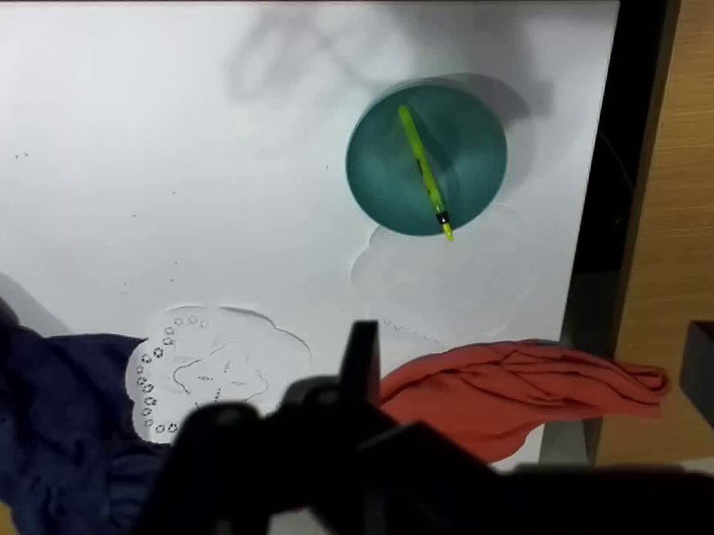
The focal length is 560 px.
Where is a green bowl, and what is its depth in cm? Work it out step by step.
Position in the image: (378, 173)
Opposite edges: (383, 226), (469, 92)
Apparent span = √((469 − 383)² + (226 − 92)²) = 159 px
Physical span ≈ 17.4 cm
Distance = focal length × physical span / apparent span = 560 × 17.4 / 159 = 61.3 cm
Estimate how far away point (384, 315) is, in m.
0.770
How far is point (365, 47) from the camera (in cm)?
57.4
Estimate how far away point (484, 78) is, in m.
0.615
